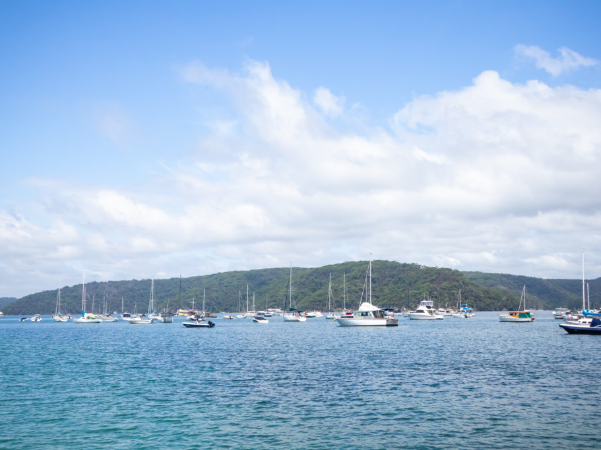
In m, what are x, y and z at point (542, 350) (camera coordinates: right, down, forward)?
(30.77, 16.05, 63.77)

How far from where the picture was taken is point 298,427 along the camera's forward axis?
26013mm

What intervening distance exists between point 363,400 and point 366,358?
2350 centimetres

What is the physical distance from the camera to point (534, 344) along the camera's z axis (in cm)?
7390

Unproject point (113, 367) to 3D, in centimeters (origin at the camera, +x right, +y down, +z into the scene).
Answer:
(-1926, 1472, 5096)

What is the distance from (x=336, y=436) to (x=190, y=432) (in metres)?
7.49

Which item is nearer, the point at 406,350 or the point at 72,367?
the point at 72,367

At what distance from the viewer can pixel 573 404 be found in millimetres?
31128

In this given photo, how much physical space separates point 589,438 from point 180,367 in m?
36.2

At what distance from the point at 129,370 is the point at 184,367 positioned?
523cm

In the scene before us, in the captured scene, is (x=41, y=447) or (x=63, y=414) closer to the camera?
(x=41, y=447)

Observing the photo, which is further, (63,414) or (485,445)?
(63,414)

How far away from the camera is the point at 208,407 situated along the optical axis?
101ft

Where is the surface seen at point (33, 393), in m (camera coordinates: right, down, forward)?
(-19.98, 12.63, 36.94)

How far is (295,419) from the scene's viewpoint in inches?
1091

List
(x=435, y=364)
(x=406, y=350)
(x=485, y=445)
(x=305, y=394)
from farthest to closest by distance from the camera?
(x=406, y=350) > (x=435, y=364) > (x=305, y=394) > (x=485, y=445)

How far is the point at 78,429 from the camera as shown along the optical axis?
26269mm

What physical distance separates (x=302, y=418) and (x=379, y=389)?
402 inches

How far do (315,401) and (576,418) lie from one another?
49.2 feet

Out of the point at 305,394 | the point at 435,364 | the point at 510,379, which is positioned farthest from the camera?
the point at 435,364

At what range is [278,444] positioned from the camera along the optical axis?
23247mm

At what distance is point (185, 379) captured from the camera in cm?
4196

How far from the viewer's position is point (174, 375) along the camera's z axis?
145 ft
